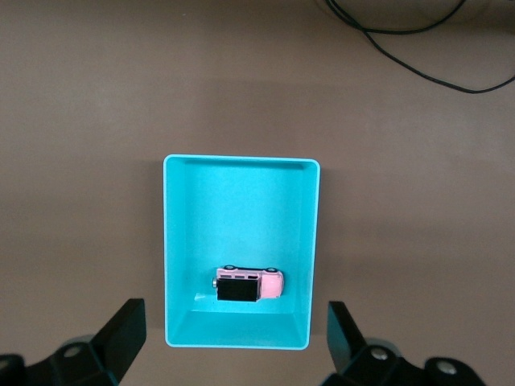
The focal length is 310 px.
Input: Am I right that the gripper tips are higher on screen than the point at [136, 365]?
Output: Yep.
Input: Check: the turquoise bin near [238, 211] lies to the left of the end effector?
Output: Yep.
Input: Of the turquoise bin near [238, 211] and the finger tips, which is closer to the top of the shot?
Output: The turquoise bin near [238, 211].
